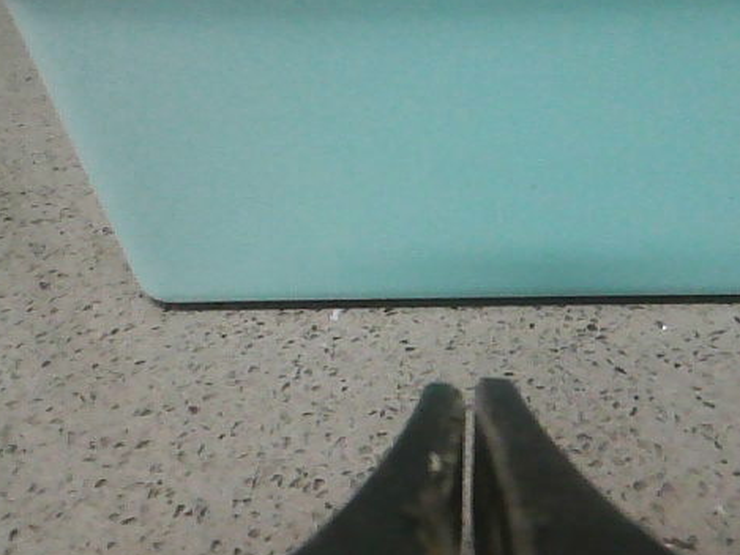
If the gripper moves 2.3 inches in the direction it points, is it still short of the large turquoise-blue rectangular box at (493, 114), or not?
Answer: Yes.
How far sideways must you move the gripper to be aligned with the large turquoise-blue rectangular box at (493, 114), in inches?
Answer: Right 0.3 inches.
